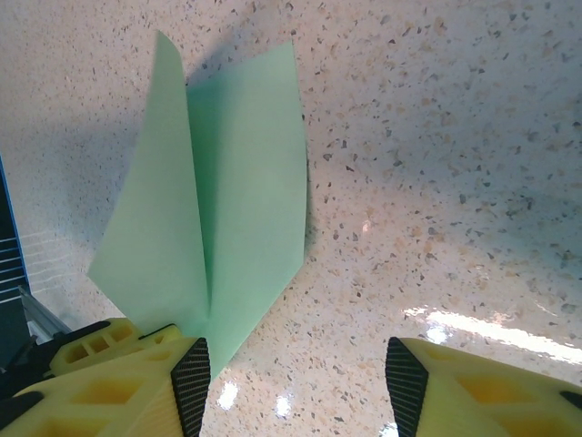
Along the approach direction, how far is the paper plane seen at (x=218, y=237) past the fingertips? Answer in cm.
approx. 12.1 cm
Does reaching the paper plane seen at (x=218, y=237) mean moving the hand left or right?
left
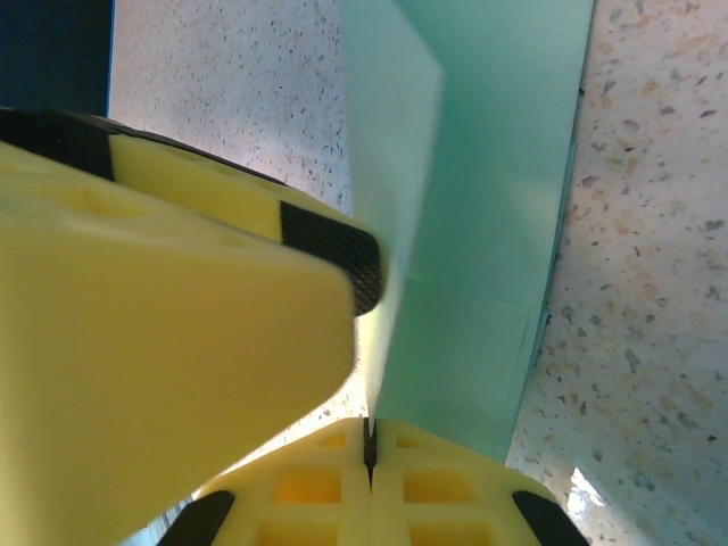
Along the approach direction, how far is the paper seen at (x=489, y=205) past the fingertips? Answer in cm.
approx. 3.8 cm
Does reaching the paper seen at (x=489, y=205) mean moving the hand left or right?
right
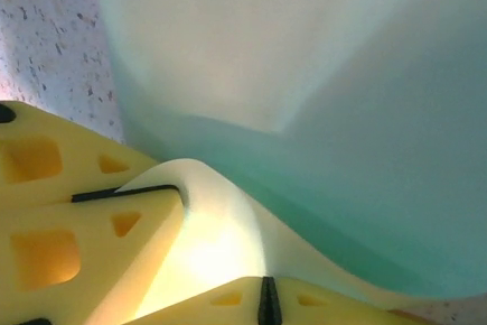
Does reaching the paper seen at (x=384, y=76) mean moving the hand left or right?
right
